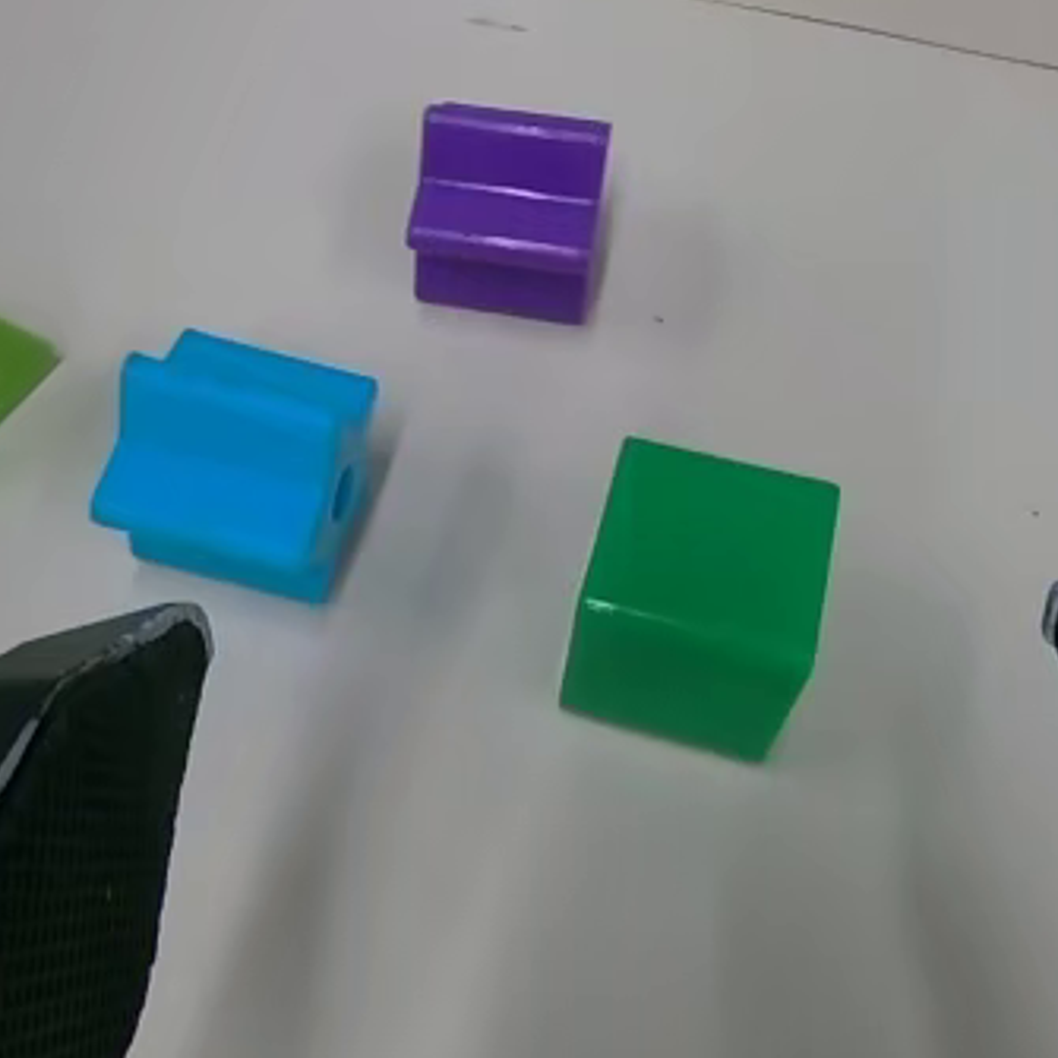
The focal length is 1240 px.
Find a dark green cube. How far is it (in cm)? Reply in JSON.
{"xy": [705, 592], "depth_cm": 14.8}
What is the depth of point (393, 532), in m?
0.180
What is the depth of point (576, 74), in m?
0.250
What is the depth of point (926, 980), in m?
0.147
